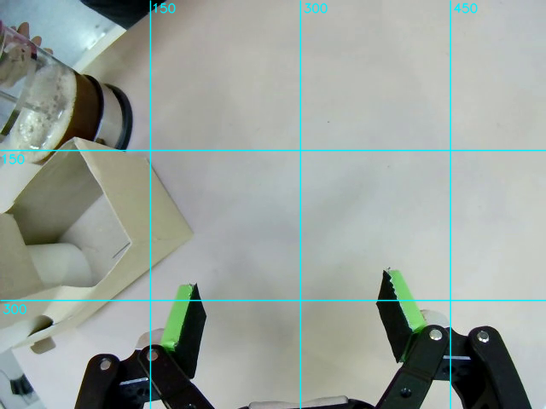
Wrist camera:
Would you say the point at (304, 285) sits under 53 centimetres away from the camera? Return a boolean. True
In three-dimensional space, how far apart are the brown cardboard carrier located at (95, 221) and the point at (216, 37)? It comes to 21.2 centimetres.
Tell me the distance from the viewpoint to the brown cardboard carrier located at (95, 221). 26.5 centimetres, roughly.
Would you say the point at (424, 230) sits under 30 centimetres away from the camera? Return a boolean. True
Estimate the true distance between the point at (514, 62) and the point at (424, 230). Roughly 20.8 centimetres in a straight line.
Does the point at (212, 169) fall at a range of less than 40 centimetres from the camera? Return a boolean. True
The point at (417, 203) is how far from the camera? 22.7 centimetres from the camera.
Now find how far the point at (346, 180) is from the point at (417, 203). I'd say 6.0 centimetres.
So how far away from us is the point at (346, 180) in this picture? Somewhere near 23.6 centimetres.
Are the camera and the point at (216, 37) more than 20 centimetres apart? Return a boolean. True
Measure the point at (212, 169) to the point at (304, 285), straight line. Around 12.0 centimetres.
